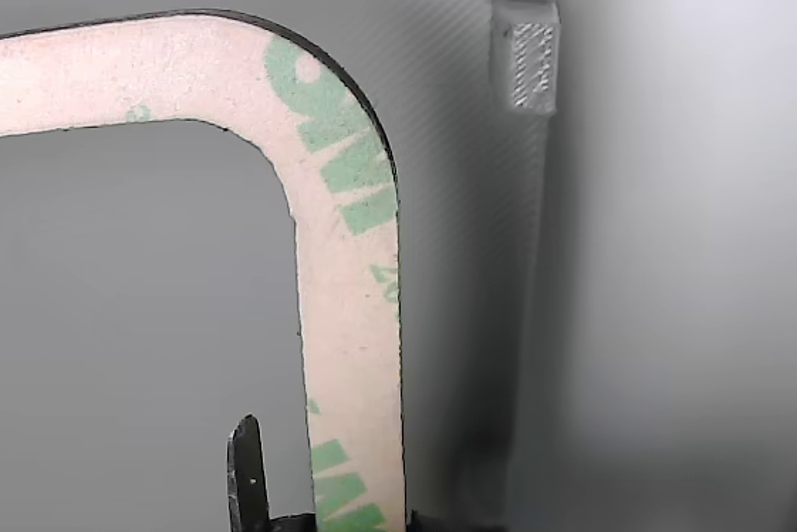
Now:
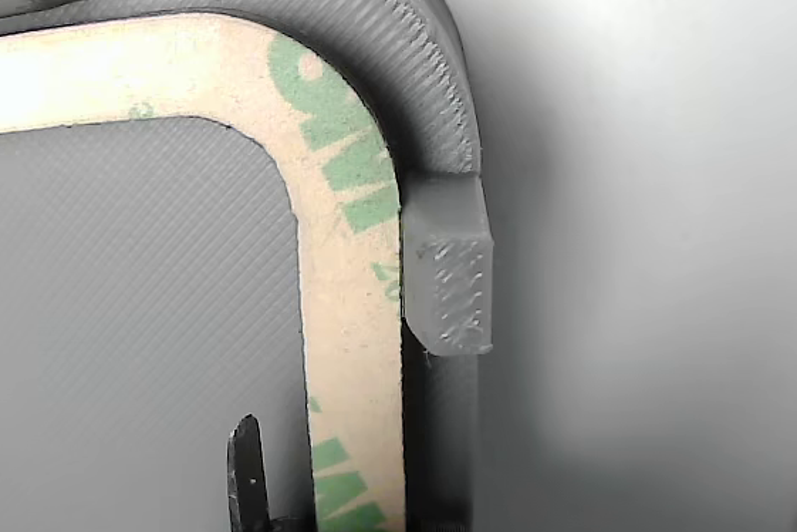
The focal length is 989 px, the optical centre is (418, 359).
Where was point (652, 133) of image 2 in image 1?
[704, 23]
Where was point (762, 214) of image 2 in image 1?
[796, 103]
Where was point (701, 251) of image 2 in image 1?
[742, 129]
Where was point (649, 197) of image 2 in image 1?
[700, 77]
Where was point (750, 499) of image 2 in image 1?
[780, 370]
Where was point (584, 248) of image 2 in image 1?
[642, 115]
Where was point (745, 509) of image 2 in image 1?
[775, 379]
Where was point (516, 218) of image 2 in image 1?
[586, 83]
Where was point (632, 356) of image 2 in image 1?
[680, 216]
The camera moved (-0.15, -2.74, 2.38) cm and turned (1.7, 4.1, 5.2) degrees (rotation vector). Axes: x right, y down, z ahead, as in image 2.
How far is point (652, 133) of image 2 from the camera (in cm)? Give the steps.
In image 1: (704, 23)
Lens distortion: too large to triangulate
Depth by eye ≈ 15.6 cm
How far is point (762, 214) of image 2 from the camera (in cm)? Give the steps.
In image 1: (796, 103)
Lens distortion: too large to triangulate
Depth by eye ≈ 16.2 cm
